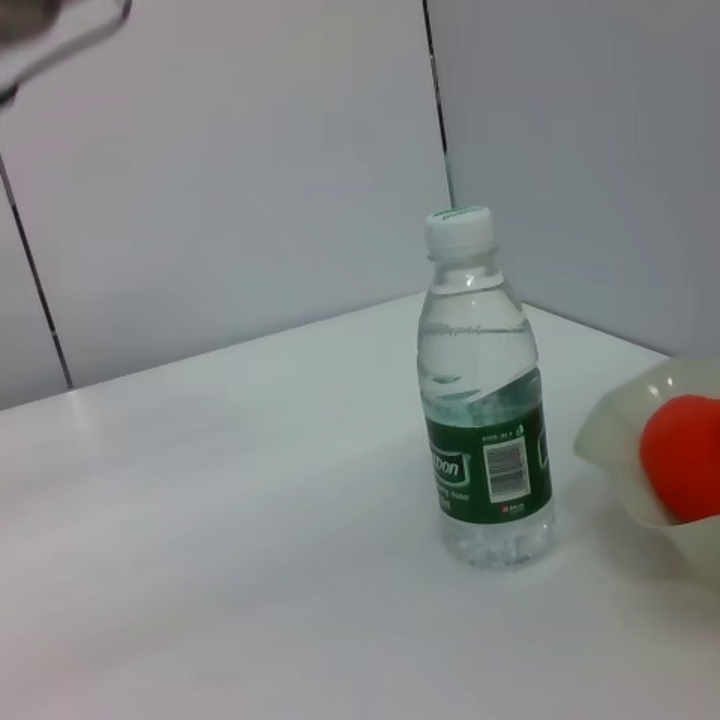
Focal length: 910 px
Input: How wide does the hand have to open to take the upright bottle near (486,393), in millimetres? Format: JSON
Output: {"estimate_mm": 59}
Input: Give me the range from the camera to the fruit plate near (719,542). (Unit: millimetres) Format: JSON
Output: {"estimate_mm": 378}
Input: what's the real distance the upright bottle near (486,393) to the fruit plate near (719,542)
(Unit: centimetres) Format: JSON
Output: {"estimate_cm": 12.1}
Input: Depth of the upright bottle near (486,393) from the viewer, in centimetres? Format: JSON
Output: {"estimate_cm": 42.7}
